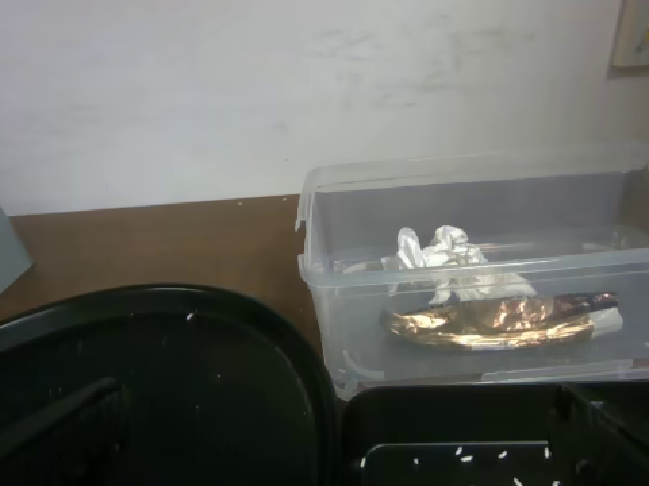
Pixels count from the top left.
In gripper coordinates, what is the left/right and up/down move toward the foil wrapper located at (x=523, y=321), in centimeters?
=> Move 13.7 cm right and 11.6 cm down.
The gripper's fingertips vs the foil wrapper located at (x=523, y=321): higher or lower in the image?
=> In the image, the gripper's fingertips appear lower than the foil wrapper located at (x=523, y=321).
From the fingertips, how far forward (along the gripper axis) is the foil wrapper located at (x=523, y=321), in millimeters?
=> Roughly 197 mm.
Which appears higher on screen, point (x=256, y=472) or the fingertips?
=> In the picture, the fingertips appear higher than point (x=256, y=472).
